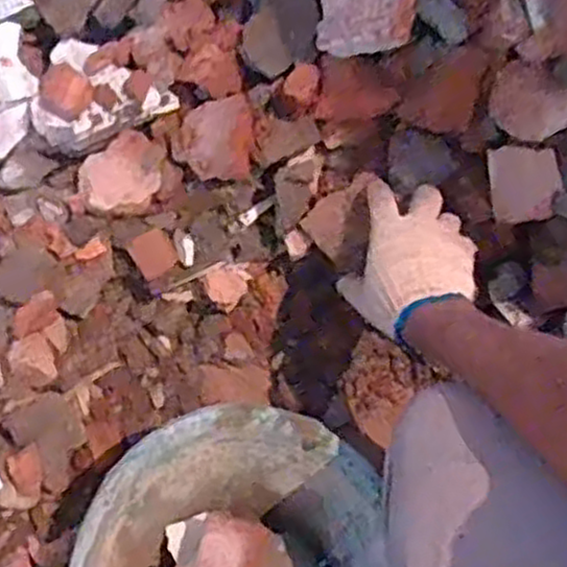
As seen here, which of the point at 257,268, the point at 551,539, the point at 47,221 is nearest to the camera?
the point at 551,539

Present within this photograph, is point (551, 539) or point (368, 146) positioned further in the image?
point (368, 146)

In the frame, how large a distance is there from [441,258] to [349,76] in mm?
211

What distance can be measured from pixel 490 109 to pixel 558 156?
7.8 centimetres

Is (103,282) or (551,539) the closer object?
(551,539)

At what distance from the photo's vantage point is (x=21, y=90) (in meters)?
0.759

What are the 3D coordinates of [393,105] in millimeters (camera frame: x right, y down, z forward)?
(107, -175, 789)

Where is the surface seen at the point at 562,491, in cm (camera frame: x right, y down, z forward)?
(16.9, 12.7, 50.2)

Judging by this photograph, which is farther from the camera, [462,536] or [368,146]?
[368,146]

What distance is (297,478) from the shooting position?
731mm

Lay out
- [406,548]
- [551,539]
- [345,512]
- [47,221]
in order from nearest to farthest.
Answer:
[551,539], [406,548], [345,512], [47,221]

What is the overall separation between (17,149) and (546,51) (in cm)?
52.5

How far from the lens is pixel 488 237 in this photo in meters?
0.807

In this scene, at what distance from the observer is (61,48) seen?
30.90 inches

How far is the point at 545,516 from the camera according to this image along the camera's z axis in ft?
1.659

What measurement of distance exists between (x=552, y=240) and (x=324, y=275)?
0.236m

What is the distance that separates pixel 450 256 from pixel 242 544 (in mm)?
306

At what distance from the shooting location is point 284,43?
758 mm

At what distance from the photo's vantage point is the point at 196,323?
88.3 cm

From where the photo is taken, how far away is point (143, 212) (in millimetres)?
797

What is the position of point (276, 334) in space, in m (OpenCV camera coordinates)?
(-0.009, 0.057, 0.897)

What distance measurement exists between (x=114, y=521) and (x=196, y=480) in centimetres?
9.3

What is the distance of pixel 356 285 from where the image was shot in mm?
746
